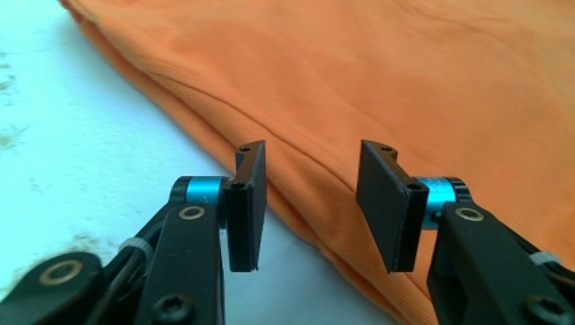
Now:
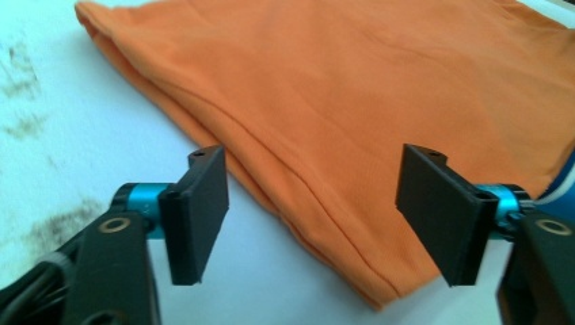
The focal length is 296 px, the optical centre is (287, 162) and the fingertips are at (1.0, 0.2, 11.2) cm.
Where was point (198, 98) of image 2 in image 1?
[207, 95]
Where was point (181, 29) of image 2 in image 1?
[181, 7]
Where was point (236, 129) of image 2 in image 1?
[257, 131]
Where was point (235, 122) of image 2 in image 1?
[254, 123]
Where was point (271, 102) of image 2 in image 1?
[297, 95]
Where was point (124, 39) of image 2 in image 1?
[112, 26]
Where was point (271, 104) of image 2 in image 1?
[297, 98]
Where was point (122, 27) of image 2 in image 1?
[110, 10]
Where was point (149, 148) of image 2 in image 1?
[152, 161]
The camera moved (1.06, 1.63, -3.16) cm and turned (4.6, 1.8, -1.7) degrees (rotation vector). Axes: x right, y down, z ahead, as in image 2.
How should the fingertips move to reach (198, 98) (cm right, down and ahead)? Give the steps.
Same point in image 1: (207, 95)
Lens distortion: small
Corrected for the turn = (207, 95) rotated by (-4.6, -1.8, 1.7) degrees = (200, 117)
Disparity in y = 117 - 98 = 19 px
Pixels from centre = 117 - 162 = -45 px
Depth = (focal length * move down - pixels from centre * move ahead) / disparity = (296 * 1.63 - (-45) * (-3.16)) / 19 = (482.48 - 142.2) / 19 = 340.28 / 19 = 17.9 cm
Right of the camera = (x - centre x) * depth / focal length = (198 - 287) * 17.9 / 296 = -5.4 cm
Down from the camera = (y - centre y) * depth / focal length = (98 - 162) * 17.9 / 296 = -3.9 cm
From the fingertips = (right, down, depth) - fingertips = (-5.4, -3.9, 17.9) - (1.0, 0.2, 11.2) = (-6.4, -4.1, 6.7) cm
Would the fingertips close on that exact spot? no
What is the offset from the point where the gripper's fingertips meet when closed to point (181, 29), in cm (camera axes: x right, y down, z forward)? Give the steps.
Same point in image 1: (181, 7)
Lens distortion: small
Corrected for the turn = (181, 7) rotated by (-4.6, -1.8, 1.7) degrees = (179, 32)
Disparity in y = 32 - 29 = 3 px, too small to triangulate
Depth by eye ~ 22.8 cm
Right of the camera ~ -8.3 cm
Down from the camera ~ -10.4 cm
From the fingertips = (right, down, depth) - fingertips = (-8.3, -10.4, 22.8) - (1.0, 0.2, 11.2) = (-9.3, -10.6, 11.6) cm
Would the fingertips close on that exact spot? no
